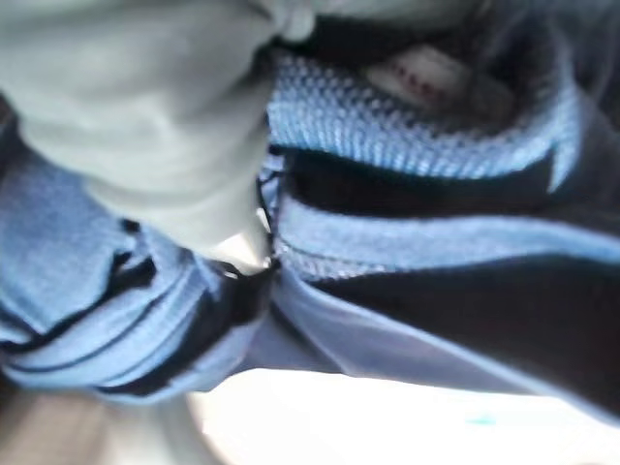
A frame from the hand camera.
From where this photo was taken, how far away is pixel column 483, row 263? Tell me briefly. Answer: About 8.8 cm.
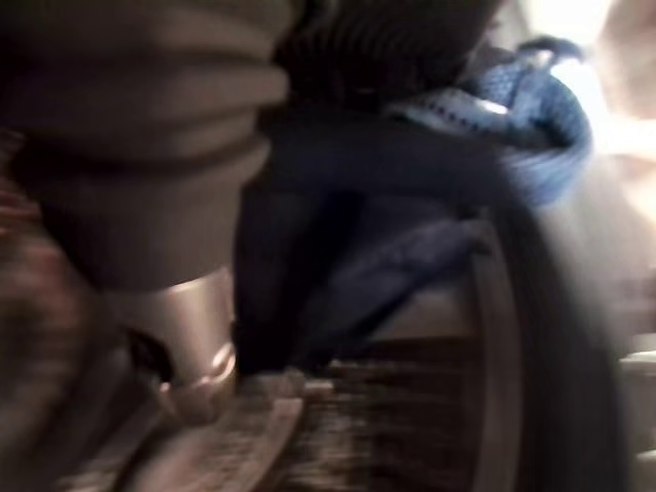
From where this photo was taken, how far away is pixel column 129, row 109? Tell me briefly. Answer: About 4.7 cm.
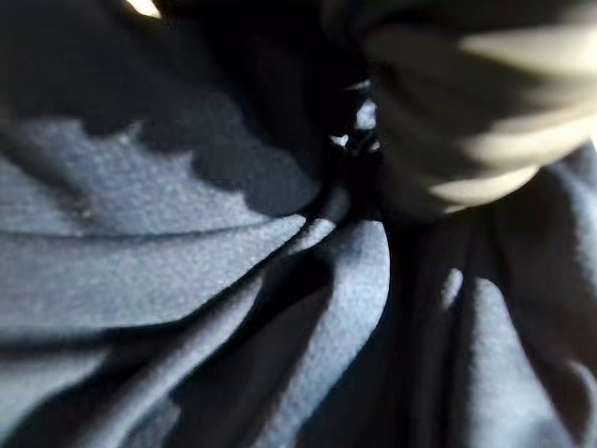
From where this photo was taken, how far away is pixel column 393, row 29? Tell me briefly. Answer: About 5.7 cm.
